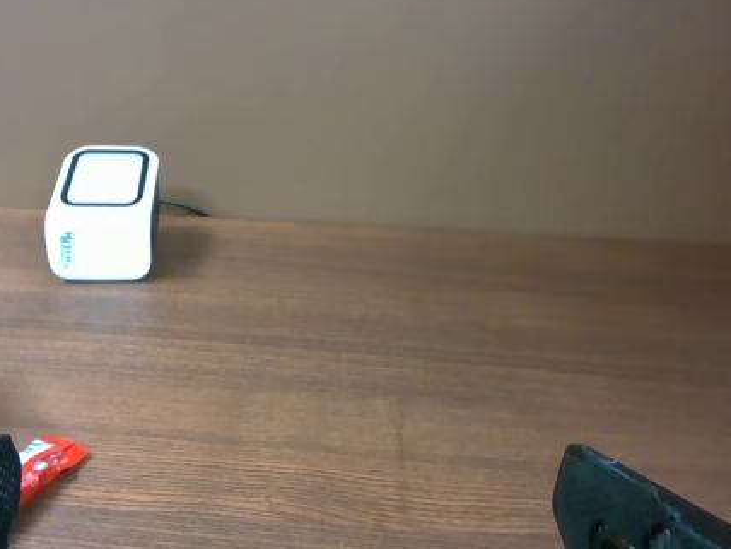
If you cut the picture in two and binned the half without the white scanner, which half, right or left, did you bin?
right
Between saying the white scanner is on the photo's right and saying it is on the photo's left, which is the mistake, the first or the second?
the first
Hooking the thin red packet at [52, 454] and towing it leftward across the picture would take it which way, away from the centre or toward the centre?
away from the centre
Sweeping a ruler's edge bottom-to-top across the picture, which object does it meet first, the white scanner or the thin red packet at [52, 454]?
the thin red packet
